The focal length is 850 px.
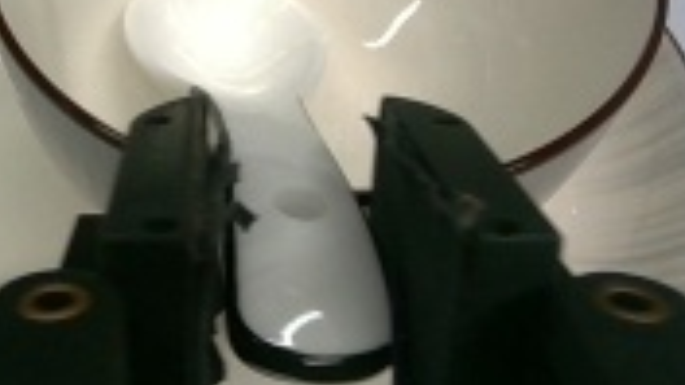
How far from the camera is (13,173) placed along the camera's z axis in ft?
0.583

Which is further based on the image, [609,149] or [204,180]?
[609,149]

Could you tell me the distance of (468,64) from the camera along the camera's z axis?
181 millimetres

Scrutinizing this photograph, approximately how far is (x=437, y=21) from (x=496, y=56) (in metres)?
0.018

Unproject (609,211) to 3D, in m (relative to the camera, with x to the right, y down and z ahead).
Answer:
(0.053, 0.004, 0.181)

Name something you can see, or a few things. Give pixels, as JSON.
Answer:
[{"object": "spoon", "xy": [274, 188]}]

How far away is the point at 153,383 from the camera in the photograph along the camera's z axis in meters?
0.079

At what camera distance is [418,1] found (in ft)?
0.619

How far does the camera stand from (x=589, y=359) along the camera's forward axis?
69mm

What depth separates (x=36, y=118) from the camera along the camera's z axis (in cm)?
12.6

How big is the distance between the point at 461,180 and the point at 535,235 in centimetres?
1.1

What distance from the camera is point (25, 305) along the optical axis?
7.0cm

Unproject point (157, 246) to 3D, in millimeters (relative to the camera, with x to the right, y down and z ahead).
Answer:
(-17, 5, 75)

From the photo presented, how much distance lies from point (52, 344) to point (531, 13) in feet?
0.422

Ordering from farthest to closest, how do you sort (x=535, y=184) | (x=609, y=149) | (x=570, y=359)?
(x=609, y=149) → (x=535, y=184) → (x=570, y=359)

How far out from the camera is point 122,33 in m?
0.167

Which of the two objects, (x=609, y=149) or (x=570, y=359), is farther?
(x=609, y=149)
